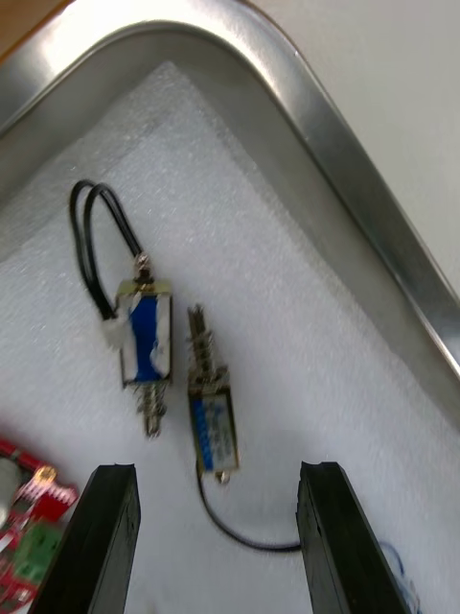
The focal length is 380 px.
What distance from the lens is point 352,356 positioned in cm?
13.2

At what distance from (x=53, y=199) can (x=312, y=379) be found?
103 mm

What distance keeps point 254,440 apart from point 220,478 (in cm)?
1.9

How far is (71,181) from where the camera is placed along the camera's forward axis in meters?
0.110

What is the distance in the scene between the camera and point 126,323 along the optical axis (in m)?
0.107

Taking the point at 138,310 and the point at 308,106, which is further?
the point at 138,310

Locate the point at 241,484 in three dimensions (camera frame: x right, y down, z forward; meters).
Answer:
(0.008, 0.070, 0.140)

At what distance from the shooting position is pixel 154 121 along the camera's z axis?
0.354ft

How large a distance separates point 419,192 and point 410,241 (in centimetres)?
4.1

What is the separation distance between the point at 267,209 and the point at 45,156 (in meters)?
0.065

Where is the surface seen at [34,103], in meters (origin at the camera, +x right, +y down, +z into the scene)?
(-0.041, -0.043, 0.082)

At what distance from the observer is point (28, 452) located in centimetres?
12.7

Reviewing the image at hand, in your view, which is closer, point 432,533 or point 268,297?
point 268,297

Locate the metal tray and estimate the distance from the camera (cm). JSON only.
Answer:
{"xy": [376, 206], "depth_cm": 9.4}

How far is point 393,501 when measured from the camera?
0.492 feet

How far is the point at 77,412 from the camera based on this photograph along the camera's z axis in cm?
12.6

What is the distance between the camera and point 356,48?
0.115 meters
